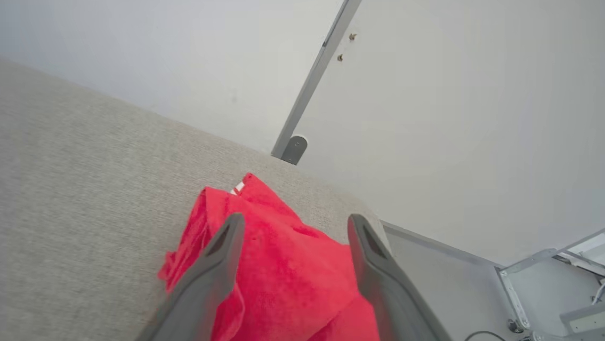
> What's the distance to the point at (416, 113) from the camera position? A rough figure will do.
about 59 centimeters
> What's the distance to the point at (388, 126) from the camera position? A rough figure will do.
about 62 centimeters
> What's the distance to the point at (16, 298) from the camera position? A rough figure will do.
about 15 centimeters
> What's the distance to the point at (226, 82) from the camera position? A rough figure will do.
about 45 centimeters
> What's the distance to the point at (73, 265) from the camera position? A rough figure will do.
about 17 centimeters
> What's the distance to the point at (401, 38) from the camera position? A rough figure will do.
about 48 centimeters
